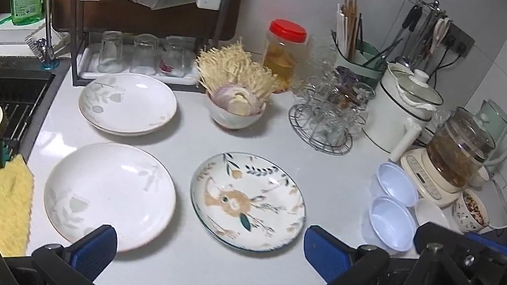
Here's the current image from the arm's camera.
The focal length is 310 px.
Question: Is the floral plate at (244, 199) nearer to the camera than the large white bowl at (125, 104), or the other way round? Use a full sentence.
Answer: Between the large white bowl at (125, 104) and the floral plate at (244, 199), the one closer to the camera is the floral plate.

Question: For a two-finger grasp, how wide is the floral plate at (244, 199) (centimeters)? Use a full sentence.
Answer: The physical width of the floral plate at (244, 199) comes out to 18.3 centimeters.

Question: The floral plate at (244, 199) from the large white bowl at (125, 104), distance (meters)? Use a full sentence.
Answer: Going straight from the floral plate at (244, 199) to the large white bowl at (125, 104) covers 0.296 meters.

